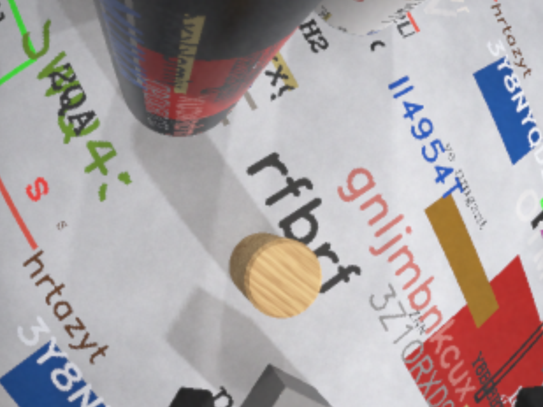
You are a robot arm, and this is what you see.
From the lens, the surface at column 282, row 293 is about 14.7 cm away.
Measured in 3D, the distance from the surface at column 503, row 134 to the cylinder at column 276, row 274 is 17.4 cm.
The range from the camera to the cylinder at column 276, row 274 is 14.6 cm.
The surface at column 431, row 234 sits 20.8 cm from the camera.
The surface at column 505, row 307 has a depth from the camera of 22.4 cm.
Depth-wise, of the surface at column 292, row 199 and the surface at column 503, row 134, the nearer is the surface at column 292, row 199.
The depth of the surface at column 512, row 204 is 22.5 cm.
